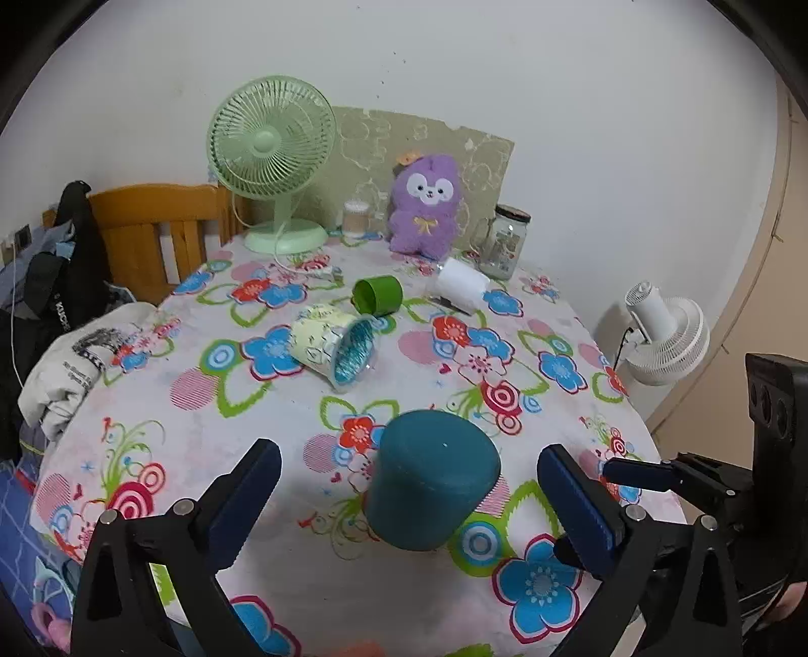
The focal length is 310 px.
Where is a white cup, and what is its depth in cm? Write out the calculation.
Pixel: (460, 286)
Edges: (438, 273), (484, 298)
Apparent span = √((484 − 438)² + (298 − 273)²) = 52 px
Real span ≈ 7.4 cm
Distance from the camera = focal length × real span / apparent span = 310 × 7.4 / 52 = 44.1 cm
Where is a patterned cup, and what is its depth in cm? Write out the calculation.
Pixel: (334, 349)
Edges: (310, 369), (351, 313)
Apparent span = √((351 − 310)² + (369 − 313)²) = 69 px
Real span ≈ 6.5 cm
Distance from the camera = focal length × real span / apparent span = 310 × 6.5 / 69 = 29.2 cm
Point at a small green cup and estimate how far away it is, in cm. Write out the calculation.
Pixel: (379, 296)
Edges: (374, 276), (379, 317)
Apparent span = √((379 − 374)² + (317 − 276)²) = 41 px
Real span ≈ 5.3 cm
Distance from the camera = focal length × real span / apparent span = 310 × 5.3 / 41 = 40.1 cm
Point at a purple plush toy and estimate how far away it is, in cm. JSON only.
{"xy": [427, 202], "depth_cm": 54.3}
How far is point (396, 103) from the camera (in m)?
0.484
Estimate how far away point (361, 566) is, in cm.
18.0
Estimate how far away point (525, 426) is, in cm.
30.9
